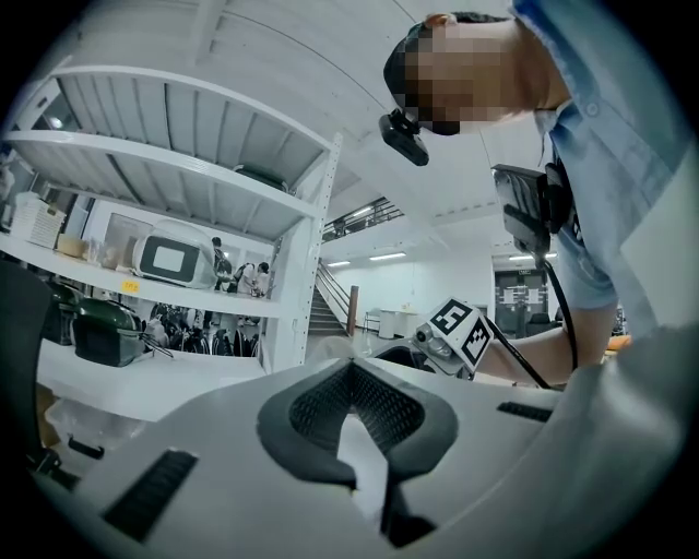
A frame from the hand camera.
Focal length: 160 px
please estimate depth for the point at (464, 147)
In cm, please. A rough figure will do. 136 centimeters
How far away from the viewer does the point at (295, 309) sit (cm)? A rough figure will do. 59 centimeters
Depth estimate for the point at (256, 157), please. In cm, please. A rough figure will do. 81 centimeters
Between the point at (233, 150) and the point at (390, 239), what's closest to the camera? The point at (233, 150)
